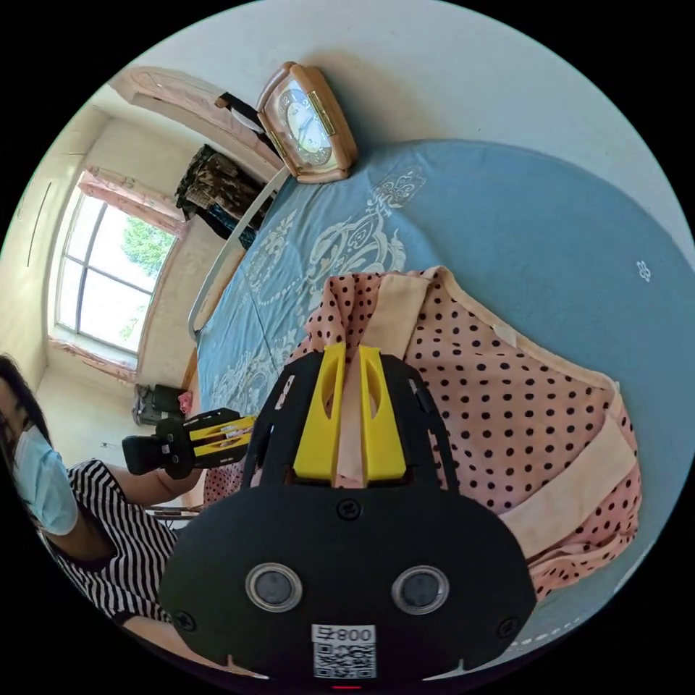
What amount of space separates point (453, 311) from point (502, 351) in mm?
61

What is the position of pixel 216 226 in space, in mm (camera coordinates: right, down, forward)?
(-1543, -1509, 1802)

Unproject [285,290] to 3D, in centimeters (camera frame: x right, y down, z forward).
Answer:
(-13.5, -14.0, 41.8)

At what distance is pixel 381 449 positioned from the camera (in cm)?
6.7

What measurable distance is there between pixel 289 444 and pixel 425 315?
182 millimetres

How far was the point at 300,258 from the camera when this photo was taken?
41.9 cm

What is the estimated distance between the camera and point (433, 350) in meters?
0.186

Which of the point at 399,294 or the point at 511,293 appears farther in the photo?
the point at 399,294

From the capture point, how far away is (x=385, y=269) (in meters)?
0.255

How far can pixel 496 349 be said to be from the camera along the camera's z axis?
0.151 meters

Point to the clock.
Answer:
(308, 123)

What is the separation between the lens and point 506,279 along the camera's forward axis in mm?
155

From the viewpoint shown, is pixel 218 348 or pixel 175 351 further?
pixel 175 351

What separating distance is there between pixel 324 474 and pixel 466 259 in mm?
236

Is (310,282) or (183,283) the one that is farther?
(183,283)

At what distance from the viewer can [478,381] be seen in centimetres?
15.6

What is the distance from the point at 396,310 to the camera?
0.699 ft

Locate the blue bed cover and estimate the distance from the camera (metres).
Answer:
(507,217), 0.158 metres

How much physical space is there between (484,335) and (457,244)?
0.117m
